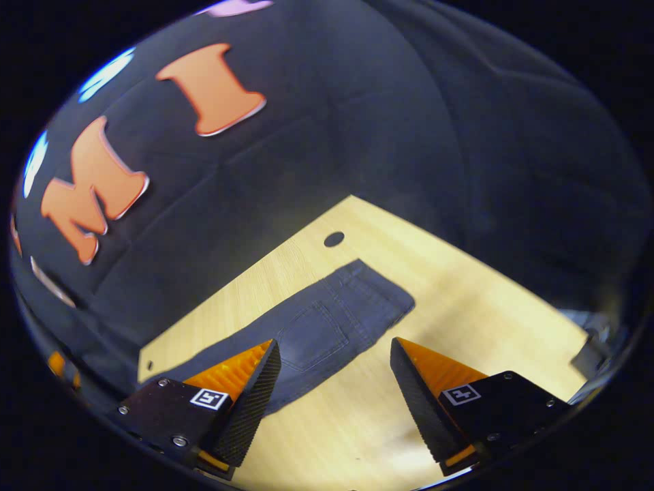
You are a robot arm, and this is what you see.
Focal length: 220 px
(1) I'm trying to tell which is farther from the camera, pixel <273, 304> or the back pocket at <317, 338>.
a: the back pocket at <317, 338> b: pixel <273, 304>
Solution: b: pixel <273, 304>
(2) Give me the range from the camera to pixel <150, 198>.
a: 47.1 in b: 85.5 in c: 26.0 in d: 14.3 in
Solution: d: 14.3 in
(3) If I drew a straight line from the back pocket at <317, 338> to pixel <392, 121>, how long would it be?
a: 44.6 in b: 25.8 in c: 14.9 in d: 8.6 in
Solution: b: 25.8 in
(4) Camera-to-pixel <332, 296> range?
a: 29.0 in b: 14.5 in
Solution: b: 14.5 in
